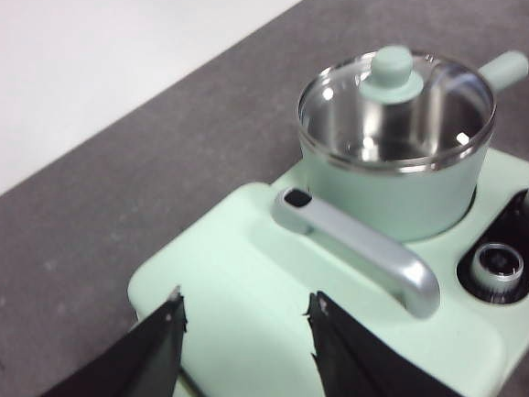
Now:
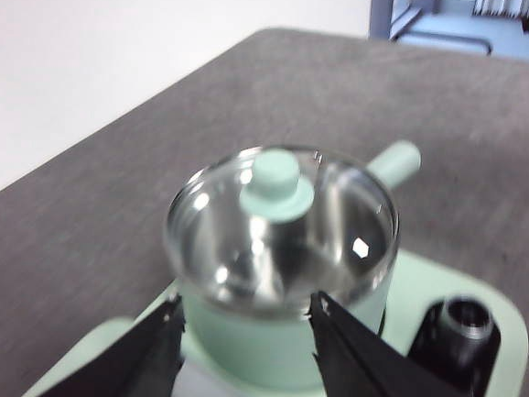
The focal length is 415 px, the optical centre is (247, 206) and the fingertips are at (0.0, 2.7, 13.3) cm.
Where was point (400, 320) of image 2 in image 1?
[488, 201]
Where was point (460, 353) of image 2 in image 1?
out of view
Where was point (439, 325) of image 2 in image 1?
[523, 206]
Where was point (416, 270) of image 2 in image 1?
[509, 164]
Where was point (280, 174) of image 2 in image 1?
[396, 63]
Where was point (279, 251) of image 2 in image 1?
[385, 148]
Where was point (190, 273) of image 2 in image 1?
[318, 140]
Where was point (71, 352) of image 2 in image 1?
[220, 205]
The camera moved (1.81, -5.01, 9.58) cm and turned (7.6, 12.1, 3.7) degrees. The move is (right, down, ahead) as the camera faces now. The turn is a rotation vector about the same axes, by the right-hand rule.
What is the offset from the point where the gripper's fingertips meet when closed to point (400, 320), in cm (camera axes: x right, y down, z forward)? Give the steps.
In image 1: (488, 201)
Lens distortion: small
With the camera's turn undone = (488, 201) rotated by (-7.6, -12.1, -3.7) degrees = (384, 243)
Disparity in y = 243 - 320 = -77 px
Pixels from centre = 243 - 206 = 37 px
Depth = (focal length * move down - pixels from centre * move ahead) / disparity = (415 * (-5.01) - 37 * 9.58) / (-77) = (-2079.15 - 354.46) / (-77) = -2433.61 / (-77) = 31.6 cm
Right of the camera = (x - centre x) * depth / focal length = (400 - 247) * 31.6 / 415 = 11.7 cm
Down from the camera = (y - centre y) * depth / focal length = (320 - 206) * 31.6 / 415 = 8.7 cm
From the fingertips = (right, down, depth) - fingertips = (11.7, 8.7, 31.6) - (0.0, 2.7, 13.3) = (11.7, 6.0, 18.3) cm
Would the fingertips close on that exact spot? no
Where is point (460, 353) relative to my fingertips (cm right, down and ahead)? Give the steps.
In image 1: out of view, so can't triangulate
Depth by eye: about 28.8 cm
Right of the camera = (x - centre x) * depth / focal length = (460 - 247) * 28.8 / 415 = 14.8 cm
Down from the camera = (y - centre y) * depth / focal length = (353 - 206) * 28.8 / 415 = 10.2 cm
From the fingertips = (right, down, depth) - fingertips = (14.8, 10.2, 28.8) - (0.0, 2.7, 13.3) = (14.8, 7.5, 15.5) cm
Would the fingertips close on that exact spot? no
